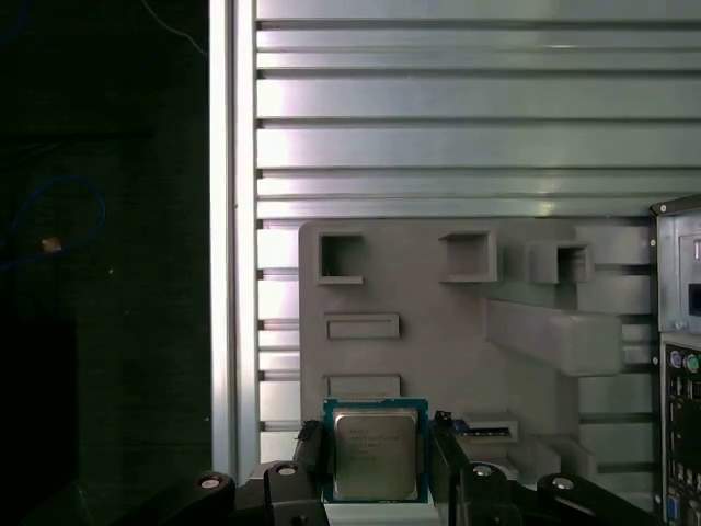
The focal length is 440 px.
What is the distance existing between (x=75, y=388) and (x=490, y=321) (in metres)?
1.239

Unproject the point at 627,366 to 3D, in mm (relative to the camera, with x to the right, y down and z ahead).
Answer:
(225, 79, 348)

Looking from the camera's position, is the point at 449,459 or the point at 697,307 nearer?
the point at 449,459

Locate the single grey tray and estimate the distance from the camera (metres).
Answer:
(438, 330), 0.337 metres

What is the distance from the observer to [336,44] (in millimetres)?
347

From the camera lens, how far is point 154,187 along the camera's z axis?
3.889ft

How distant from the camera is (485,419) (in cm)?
32.5

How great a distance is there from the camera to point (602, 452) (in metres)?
0.347

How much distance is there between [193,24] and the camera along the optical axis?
1184 millimetres

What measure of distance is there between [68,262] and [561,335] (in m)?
1.313

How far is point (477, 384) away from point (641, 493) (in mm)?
166

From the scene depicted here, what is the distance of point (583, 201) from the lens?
34.8 cm

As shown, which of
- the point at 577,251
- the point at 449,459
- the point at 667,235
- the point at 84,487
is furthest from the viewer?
the point at 84,487

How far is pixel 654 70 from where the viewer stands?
349 millimetres

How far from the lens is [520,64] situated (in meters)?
0.348

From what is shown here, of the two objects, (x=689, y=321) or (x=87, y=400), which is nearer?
(x=689, y=321)

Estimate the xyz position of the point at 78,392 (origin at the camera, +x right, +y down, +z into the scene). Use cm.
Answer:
(-74.0, 33.8, 117.4)

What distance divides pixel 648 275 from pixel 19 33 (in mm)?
1572
